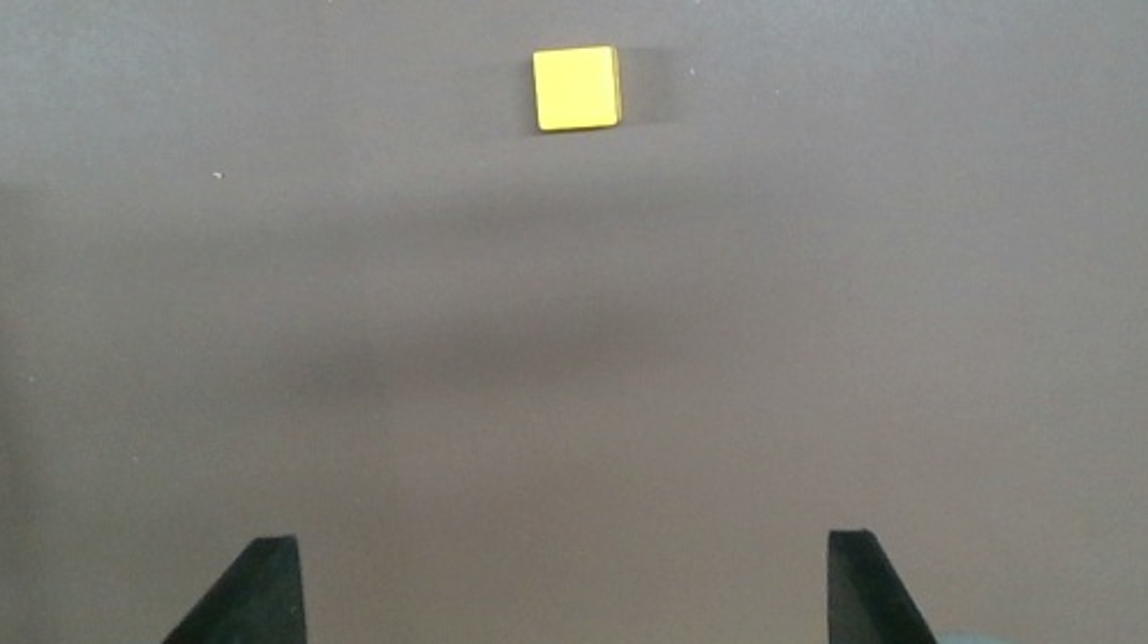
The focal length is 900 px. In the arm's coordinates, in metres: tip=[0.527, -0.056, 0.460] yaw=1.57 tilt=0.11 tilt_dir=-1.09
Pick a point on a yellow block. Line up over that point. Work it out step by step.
Yellow block: pixel (576, 79)
Where the gripper would land: (668, 196)
Error right in the picture ≈ -0.058 m
Error up in the picture ≈ 0.082 m
Picture right, in the arm's axes = (cos(yaw), sin(yaw)) = (cos(1.57), sin(1.57)) = (0.001, 1.000)
Picture up, in the arm's axes = (-sin(yaw), cos(yaw)) = (-1.000, 0.001)
Move = error right × picture right + error up × picture up = -0.058 × (0.001, 1.000) + 0.082 × (-1.000, 0.001) = (-0.082, -0.058) m
Target = tip + move = (0.527, -0.056) + (-0.082, -0.058) = (0.445, -0.114) m
Length of the move = √((-0.082)² + (-0.058)²) = 0.100 m
Lined up already (within 0.02 m)? 0.100 ≥ 0.02, so no
